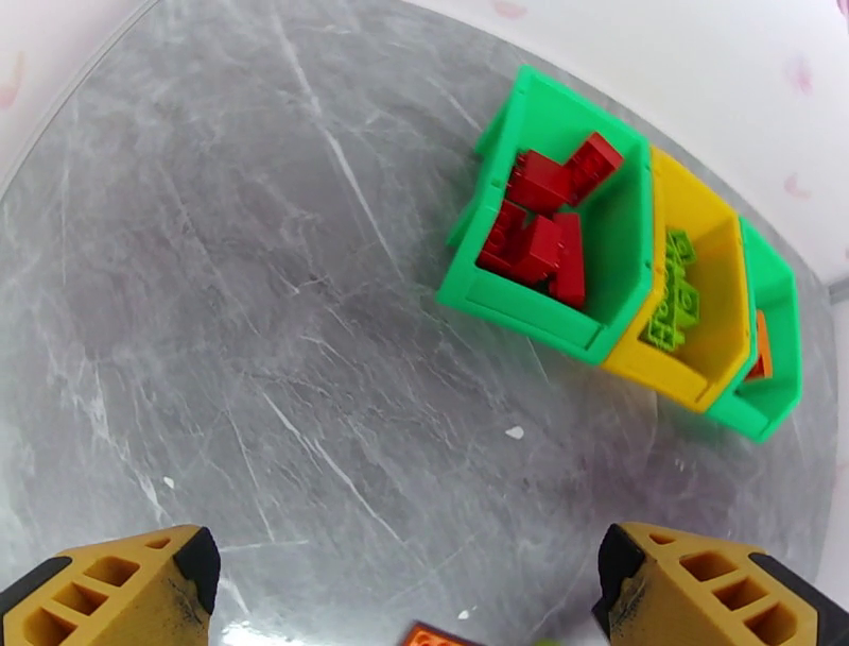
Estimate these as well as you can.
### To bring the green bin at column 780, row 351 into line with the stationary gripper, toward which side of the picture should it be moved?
left

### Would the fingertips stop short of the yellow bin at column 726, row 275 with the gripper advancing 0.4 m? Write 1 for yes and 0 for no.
0

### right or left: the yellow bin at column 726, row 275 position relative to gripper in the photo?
right

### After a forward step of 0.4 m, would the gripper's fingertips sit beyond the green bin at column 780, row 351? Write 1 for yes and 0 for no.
1

